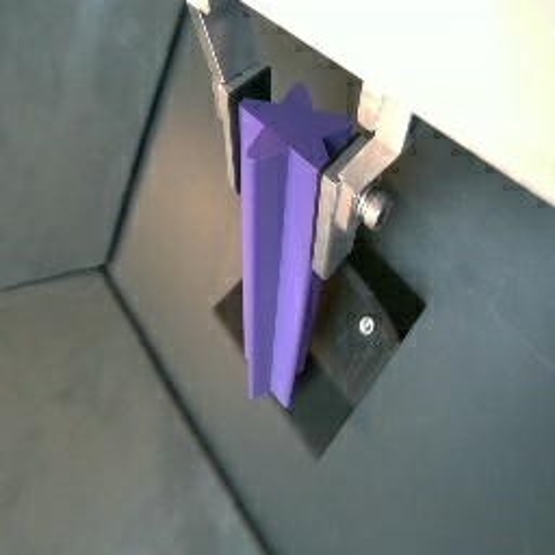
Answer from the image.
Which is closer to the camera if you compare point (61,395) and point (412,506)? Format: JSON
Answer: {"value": "point (412,506)"}
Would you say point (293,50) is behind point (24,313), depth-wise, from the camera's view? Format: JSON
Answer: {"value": false}
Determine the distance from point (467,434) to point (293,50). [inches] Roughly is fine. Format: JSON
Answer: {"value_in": 9}
